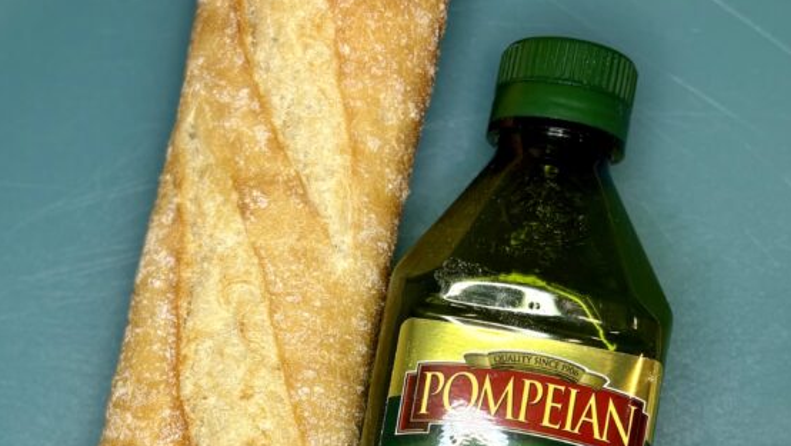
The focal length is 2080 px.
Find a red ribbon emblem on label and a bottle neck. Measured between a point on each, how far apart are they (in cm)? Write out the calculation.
Red ribbon emblem on label: at (526, 406), depth ~ 49.3 cm
Bottle neck: at (553, 143), depth ~ 51.2 cm
Gap in the image plane ~ 6.5 cm
Depth gap = 51.2 - 49.3 = 1.9 cm
Distance = sqrt(gap in the image plane**2 + depth gap**2) = sqrt(6.5**2 + 1.9**2) = 6.8 cm
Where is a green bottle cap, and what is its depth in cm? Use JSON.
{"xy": [566, 85], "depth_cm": 50.3}
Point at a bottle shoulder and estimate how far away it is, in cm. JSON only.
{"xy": [537, 265], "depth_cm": 50.0}
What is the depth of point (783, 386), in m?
0.555
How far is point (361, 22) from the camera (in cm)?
51.1
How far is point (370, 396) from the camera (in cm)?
51.9
